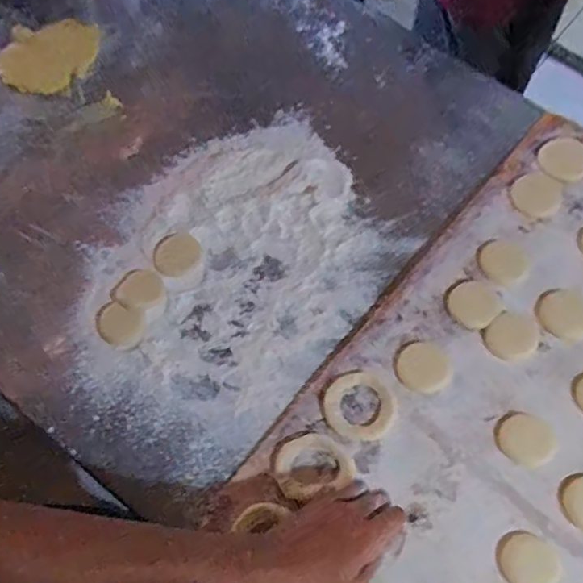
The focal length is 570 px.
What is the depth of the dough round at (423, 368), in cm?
54.0
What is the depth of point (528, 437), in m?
0.512
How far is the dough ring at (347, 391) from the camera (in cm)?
53.0
